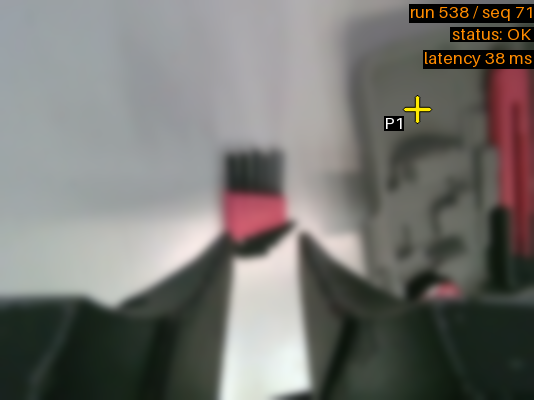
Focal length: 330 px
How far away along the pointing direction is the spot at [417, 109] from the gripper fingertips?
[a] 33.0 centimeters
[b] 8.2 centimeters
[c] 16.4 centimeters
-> b
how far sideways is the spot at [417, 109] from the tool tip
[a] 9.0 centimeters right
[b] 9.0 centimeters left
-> a
